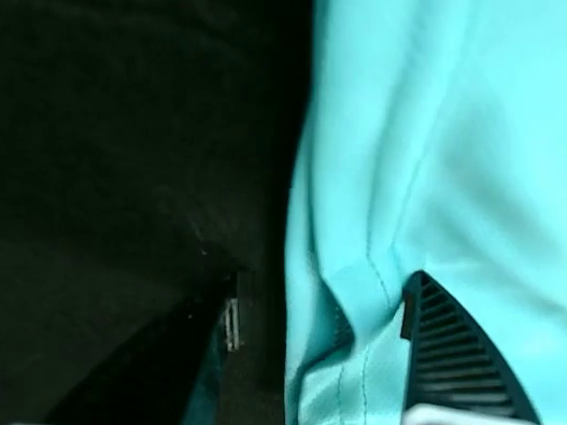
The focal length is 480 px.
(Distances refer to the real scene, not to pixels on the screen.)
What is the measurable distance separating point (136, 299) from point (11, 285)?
0.035 m

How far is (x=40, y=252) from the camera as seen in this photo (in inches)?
5.37

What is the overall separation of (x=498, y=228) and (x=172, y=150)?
9.4 centimetres

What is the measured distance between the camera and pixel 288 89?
11.9 centimetres

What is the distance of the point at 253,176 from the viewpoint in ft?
0.419

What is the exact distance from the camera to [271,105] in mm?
121

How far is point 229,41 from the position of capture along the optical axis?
11.5cm

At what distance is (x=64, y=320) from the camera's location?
0.145 m

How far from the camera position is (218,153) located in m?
0.125

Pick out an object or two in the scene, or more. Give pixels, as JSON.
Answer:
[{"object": "teal shirt", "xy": [461, 158]}]

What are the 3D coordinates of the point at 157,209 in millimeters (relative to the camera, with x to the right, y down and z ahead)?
(-33, -1, 131)

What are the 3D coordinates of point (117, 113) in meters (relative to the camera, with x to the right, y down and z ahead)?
(-0.040, -0.024, 0.121)

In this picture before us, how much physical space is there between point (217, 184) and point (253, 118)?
0.020 m

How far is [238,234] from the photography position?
134 millimetres
